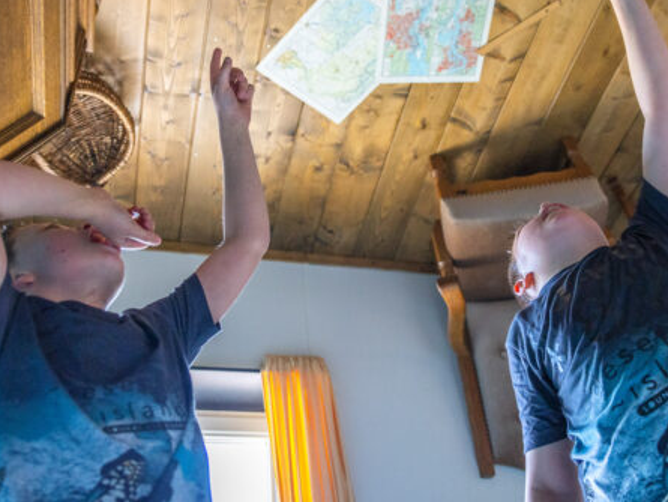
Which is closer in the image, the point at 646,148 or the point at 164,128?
the point at 646,148

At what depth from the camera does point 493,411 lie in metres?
2.69

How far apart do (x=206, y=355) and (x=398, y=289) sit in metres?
0.75

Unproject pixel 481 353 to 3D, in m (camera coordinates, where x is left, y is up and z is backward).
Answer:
(-0.48, -0.33, -2.75)

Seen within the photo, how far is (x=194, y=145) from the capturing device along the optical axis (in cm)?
260

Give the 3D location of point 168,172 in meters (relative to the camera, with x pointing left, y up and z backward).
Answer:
(0.52, 0.25, -2.67)

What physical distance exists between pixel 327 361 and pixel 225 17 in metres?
1.12

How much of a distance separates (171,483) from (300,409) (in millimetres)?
1485

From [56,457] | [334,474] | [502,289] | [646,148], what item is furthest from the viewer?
[502,289]

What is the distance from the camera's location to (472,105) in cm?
261

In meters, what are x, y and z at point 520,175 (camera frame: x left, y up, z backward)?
(-0.64, 0.26, -2.89)

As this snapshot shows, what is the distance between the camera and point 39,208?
1.10m

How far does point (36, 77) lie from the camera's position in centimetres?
160

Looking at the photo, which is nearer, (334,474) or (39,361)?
(39,361)

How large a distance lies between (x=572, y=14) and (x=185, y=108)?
1.16 metres

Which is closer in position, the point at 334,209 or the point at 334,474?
the point at 334,474

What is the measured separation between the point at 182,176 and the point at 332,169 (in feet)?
1.57

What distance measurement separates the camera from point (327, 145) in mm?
2650

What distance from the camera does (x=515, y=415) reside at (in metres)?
2.66

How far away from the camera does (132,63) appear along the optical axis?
2.34 meters

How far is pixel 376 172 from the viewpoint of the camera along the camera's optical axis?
109 inches

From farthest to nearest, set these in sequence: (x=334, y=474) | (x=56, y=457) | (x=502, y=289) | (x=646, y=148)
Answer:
(x=502, y=289) > (x=334, y=474) > (x=646, y=148) > (x=56, y=457)

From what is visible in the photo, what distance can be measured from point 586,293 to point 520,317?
0.18 meters
